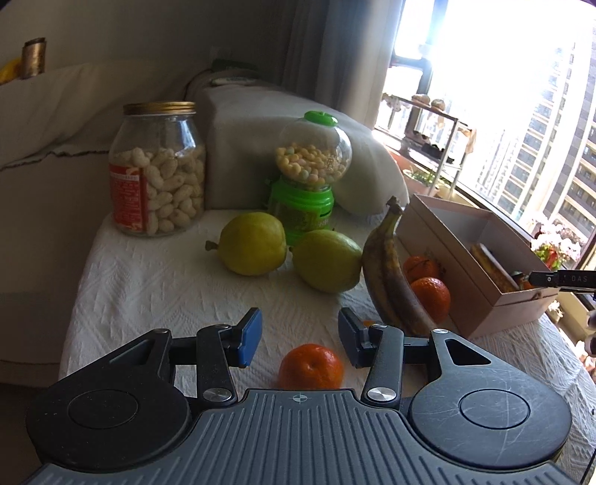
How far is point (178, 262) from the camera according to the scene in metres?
0.259

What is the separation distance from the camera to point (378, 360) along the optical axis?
76 mm

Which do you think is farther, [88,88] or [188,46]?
[188,46]

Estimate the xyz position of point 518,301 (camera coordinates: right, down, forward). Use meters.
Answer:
(0.243, 0.061, 0.231)

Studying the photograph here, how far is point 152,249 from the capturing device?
0.869 feet

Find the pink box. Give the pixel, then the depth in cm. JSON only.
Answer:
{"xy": [465, 294], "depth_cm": 25.6}

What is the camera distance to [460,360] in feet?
0.249

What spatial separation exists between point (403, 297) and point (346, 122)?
0.274 meters

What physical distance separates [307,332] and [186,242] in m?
0.162

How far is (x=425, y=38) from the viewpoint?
192.6cm

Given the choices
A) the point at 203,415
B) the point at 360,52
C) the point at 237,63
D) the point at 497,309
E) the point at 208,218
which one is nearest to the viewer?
the point at 203,415

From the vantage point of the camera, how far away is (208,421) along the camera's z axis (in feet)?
0.165

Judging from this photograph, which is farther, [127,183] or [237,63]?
[237,63]

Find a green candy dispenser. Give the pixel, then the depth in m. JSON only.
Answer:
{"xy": [308, 179], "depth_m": 0.286}

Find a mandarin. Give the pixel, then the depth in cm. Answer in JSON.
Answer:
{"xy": [310, 367], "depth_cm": 16.3}

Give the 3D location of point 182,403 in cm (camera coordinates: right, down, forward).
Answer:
(-2.7, 3.7, 5.4)

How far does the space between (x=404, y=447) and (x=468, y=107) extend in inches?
103.01

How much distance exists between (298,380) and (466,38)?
2914 mm

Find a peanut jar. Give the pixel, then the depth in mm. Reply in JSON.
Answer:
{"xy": [158, 172], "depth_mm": 251}

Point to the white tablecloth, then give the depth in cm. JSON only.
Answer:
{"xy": [148, 283], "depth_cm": 22.8}

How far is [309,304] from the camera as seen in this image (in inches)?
9.93

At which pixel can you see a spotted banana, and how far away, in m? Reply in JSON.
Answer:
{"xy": [387, 276], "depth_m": 0.228}

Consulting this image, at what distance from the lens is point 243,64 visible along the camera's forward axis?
0.753 m
